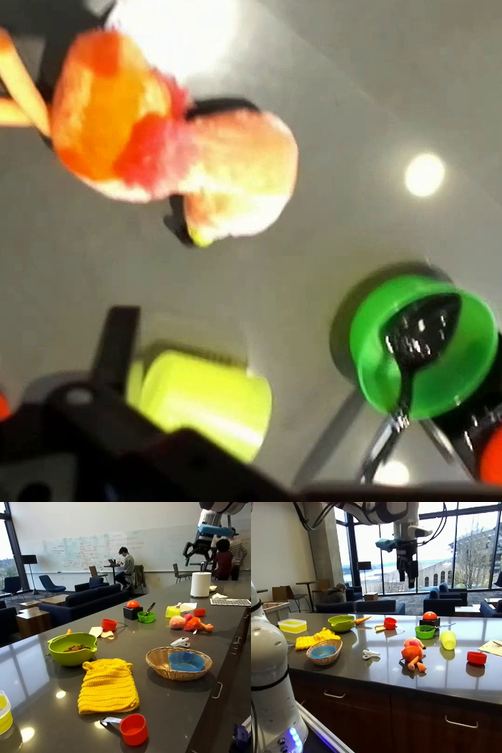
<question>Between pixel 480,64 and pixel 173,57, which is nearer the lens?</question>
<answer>Pixel 173,57.</answer>
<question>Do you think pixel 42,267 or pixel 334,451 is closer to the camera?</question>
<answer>Pixel 42,267.</answer>
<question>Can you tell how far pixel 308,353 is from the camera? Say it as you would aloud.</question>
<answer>Five hundred eighty-four millimetres.</answer>
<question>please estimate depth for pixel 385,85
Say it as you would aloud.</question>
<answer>Five hundred nine millimetres.</answer>
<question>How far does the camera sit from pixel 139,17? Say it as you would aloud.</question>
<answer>Four hundred thirty-nine millimetres.</answer>
